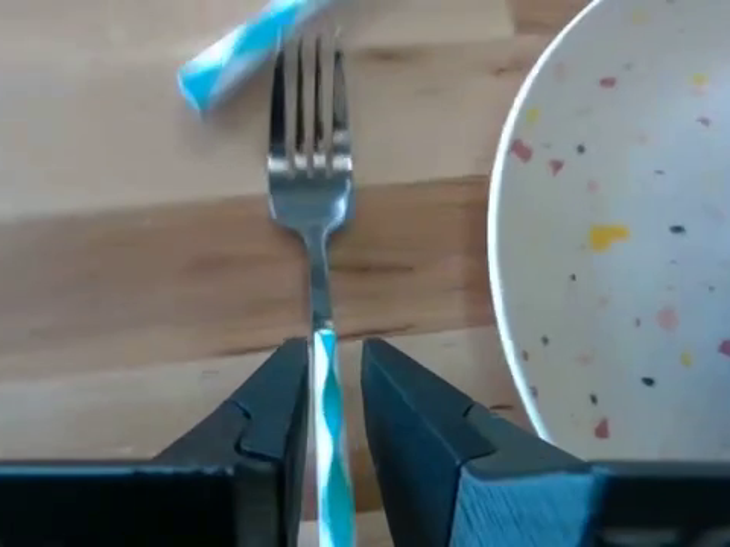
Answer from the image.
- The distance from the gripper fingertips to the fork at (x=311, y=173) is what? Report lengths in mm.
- Close to 57 millimetres.
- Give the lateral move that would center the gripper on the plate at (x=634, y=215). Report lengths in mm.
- Roughly 90 millimetres right for the plate at (x=634, y=215).
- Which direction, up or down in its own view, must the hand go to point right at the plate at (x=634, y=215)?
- Move up in the image.
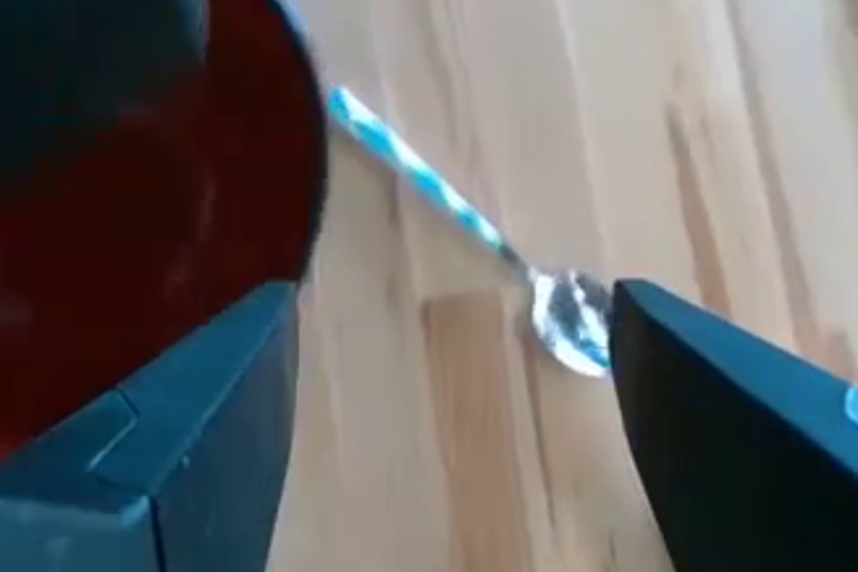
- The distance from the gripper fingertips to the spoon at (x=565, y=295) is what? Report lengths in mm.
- Close to 293 millimetres.
